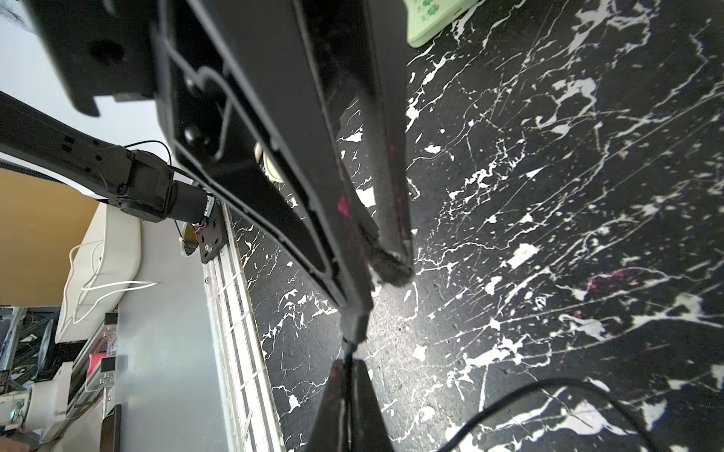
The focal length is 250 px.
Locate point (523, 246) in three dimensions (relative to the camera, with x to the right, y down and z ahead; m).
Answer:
(0.123, 0.012, 0.180)

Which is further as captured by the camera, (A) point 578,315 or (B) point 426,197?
(B) point 426,197

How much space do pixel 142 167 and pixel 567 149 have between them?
0.51 meters

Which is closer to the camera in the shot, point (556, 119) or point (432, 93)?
point (556, 119)

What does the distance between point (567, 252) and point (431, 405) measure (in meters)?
0.14

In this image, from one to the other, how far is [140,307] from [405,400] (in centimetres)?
65.7

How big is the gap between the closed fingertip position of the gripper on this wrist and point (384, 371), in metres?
0.14

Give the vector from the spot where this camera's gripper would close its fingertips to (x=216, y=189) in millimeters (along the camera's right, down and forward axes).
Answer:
(-45, -63, -12)

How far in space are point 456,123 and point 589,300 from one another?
0.16 m

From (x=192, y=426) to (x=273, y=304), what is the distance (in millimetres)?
231

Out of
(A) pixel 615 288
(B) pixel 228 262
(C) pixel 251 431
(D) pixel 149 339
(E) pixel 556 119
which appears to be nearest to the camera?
(A) pixel 615 288

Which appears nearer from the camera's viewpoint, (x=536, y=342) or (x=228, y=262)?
(x=536, y=342)

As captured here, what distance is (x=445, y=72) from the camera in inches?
9.65

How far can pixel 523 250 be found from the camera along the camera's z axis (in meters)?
0.18

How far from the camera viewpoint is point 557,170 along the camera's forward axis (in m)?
0.18

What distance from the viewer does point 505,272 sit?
18.3cm

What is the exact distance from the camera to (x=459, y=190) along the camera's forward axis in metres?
0.21

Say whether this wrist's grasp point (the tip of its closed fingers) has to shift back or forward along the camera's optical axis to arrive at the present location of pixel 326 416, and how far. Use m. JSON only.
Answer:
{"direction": "back", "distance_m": 0.027}

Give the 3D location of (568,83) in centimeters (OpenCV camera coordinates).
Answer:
(15.9, -10.0, 18.5)

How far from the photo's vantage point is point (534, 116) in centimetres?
19.3

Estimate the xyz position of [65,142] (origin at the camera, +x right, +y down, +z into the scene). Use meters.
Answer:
(-0.345, -0.099, 0.305)

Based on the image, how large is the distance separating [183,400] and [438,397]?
0.41 m

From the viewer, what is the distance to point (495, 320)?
0.594 feet

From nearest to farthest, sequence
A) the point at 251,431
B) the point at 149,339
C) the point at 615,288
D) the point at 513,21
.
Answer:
the point at 615,288 → the point at 513,21 → the point at 251,431 → the point at 149,339

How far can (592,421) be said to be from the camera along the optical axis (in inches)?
5.68

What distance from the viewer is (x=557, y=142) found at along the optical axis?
181mm

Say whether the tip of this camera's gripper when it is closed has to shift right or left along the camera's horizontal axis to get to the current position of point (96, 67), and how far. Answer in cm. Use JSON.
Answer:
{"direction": "left", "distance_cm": 6.4}
